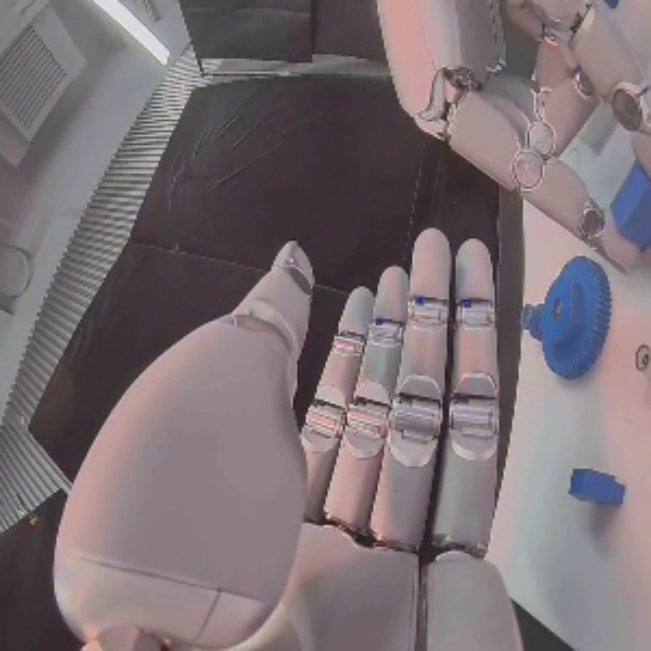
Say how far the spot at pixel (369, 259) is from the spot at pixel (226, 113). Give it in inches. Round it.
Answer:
roughly 32 in
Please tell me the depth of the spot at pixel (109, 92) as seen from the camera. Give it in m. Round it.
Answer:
Close to 1.24 m.
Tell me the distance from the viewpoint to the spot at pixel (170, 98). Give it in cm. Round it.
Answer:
About 123 cm.
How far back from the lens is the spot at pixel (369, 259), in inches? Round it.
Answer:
I'd estimate 30 in.
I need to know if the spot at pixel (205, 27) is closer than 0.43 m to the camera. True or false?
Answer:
false
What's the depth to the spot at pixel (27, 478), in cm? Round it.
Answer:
The camera is 71 cm from the spot at pixel (27, 478).
